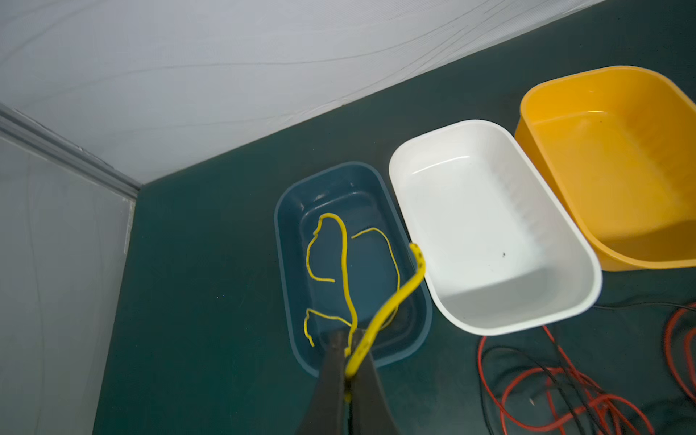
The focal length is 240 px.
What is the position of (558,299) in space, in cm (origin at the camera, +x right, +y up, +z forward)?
(22.3, -8.8, 25.4)

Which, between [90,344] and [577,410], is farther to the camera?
[90,344]

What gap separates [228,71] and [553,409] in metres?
0.61

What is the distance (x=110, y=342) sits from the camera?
0.42 m

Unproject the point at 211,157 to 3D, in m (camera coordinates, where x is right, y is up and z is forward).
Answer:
(-0.301, 0.111, 0.560)

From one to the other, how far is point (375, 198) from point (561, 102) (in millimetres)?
303

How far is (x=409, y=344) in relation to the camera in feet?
0.85

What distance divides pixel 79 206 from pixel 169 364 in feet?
1.12

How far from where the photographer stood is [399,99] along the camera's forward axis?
1.583ft

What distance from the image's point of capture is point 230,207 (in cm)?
47.6

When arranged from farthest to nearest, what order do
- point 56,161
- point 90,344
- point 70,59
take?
point 56,161, point 90,344, point 70,59

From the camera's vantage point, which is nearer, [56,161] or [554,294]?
[554,294]

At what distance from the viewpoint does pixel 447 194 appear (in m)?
0.37

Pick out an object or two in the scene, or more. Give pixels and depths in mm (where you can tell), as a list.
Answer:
- blue tub [281,245]: 336 mm
- yellow cable [419,261]

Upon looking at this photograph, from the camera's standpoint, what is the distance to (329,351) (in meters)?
0.08

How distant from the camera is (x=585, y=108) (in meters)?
0.36

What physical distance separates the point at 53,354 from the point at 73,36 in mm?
438

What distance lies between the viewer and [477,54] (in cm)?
48.0
